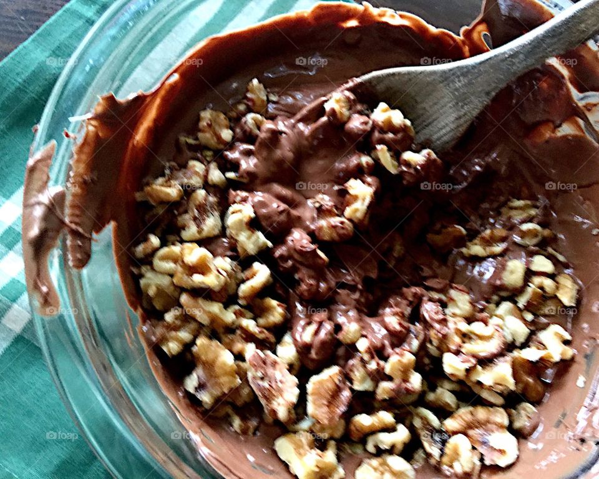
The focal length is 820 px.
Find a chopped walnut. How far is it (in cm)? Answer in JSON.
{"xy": [272, 385], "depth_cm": 26.7}
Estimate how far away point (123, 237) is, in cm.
28.4
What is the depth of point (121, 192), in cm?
28.6
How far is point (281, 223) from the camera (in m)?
0.28
